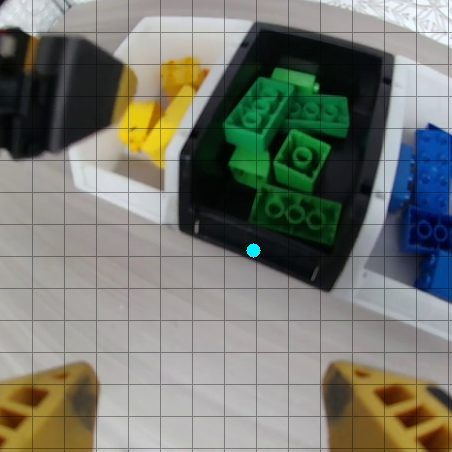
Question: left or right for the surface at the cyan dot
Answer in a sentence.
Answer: The side of the gripper that the surface at the cyan dot is on is the right.

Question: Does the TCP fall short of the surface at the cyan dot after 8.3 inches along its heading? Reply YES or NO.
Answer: NO

